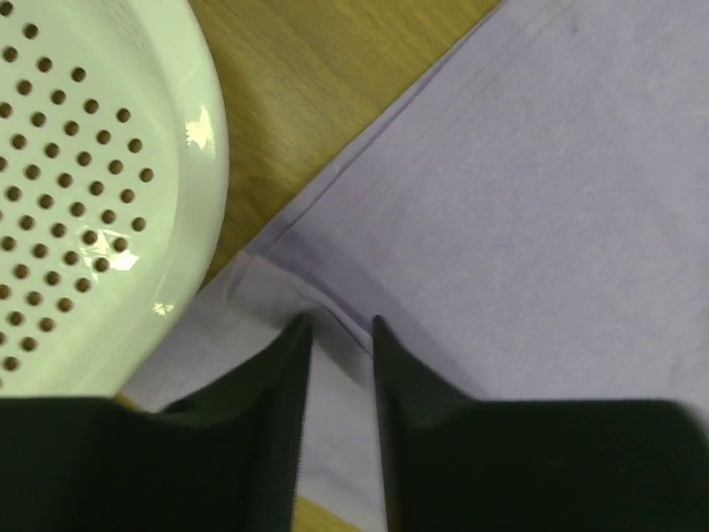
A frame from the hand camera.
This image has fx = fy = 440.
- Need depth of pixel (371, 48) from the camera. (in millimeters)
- 183 millimeters, roughly.
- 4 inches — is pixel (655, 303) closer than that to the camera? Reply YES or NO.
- NO
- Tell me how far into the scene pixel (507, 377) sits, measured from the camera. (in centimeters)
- That's 22.0 centimeters.
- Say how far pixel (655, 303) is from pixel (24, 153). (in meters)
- Approximately 0.298 meters.
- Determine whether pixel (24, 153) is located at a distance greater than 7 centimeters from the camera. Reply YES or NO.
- YES
